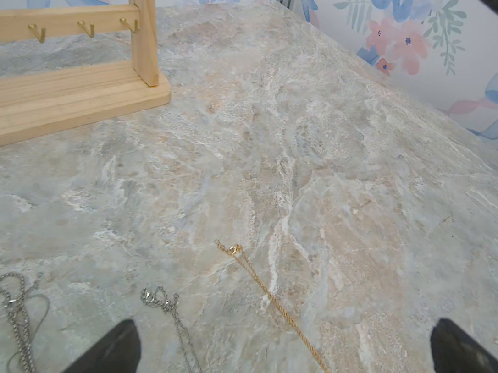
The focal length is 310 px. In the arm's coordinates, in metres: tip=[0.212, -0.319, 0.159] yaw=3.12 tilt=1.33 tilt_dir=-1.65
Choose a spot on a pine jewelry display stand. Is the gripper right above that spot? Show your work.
Pine jewelry display stand: pixel (11, 105)
Spot straight below the gripper: below the picture
Offset right in the picture ≈ -0.254 m
Offset up in the picture ≈ 0.224 m
Picture right, in the arm's axes = (cos(yaw), sin(yaw)) = (cos(3.12), sin(3.12)) = (-1.000, 0.022)
Picture up, in the arm's axes = (-sin(yaw), cos(yaw)) = (-0.022, -1.000)
Move = offset right * picture right + offset up * picture up = -0.254 * (-1.000, 0.022) + 0.224 * (-0.022, -1.000) = (0.249, -0.230) m
Goal = tip + move = (0.212, -0.319) + (0.249, -0.230) = (0.461, -0.549) m
Distance to move = sqrt(0.249^2 + (-0.230)^2) = 0.339 m
Lined up (within 0.02 m)? 0.339 >= 0.02, so no
